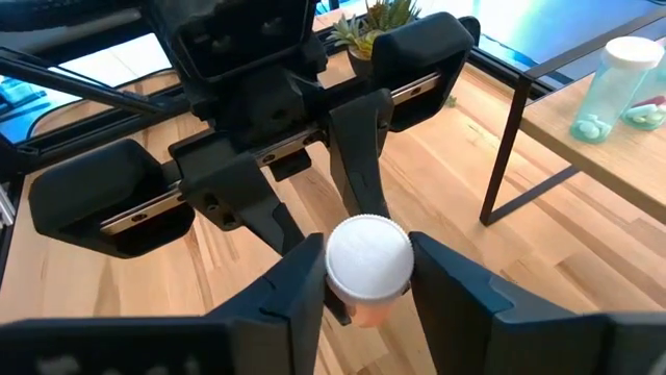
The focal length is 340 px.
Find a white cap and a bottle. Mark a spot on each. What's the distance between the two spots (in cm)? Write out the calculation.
White cap: at (368, 245), depth ≈ 9.9 cm
Bottle: at (632, 53), depth ≈ 18.9 cm
Difference across the image ≈ 18.2 cm
Depth difference = 18.9 - 9.9 = 9.0 cm
Total distance = √(difference across the image² + depth difference²) = √(18.2² + 9.0²) = 20.3 cm
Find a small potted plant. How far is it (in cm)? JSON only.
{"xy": [350, 34], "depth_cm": 52.4}
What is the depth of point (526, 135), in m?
0.447
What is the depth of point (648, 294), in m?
0.302
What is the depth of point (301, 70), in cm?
15.5
